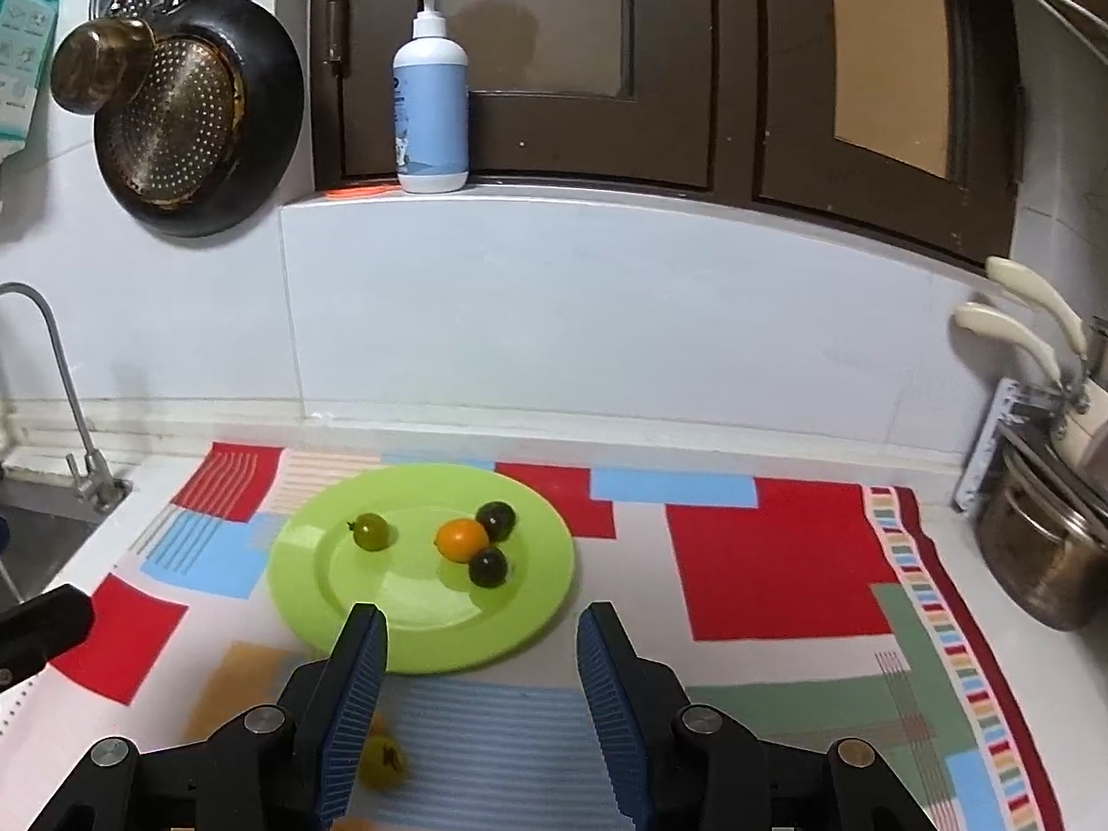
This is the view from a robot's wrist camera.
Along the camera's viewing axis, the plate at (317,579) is 36.5 cm out.
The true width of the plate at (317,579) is 21.8 cm.
